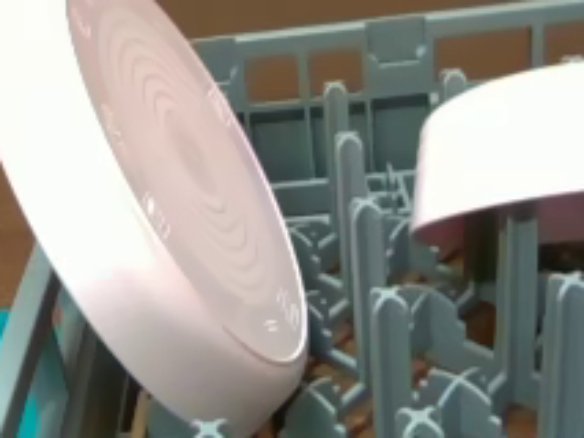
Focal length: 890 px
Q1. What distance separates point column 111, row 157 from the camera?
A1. approx. 22.9 centimeters

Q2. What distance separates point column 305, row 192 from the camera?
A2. approx. 48.4 centimeters

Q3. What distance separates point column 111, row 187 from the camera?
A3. approx. 22.6 centimeters

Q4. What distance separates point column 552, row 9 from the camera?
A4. approx. 44.4 centimeters

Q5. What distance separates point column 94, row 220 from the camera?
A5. approx. 22.3 centimeters

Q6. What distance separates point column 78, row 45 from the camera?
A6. approx. 24.3 centimeters

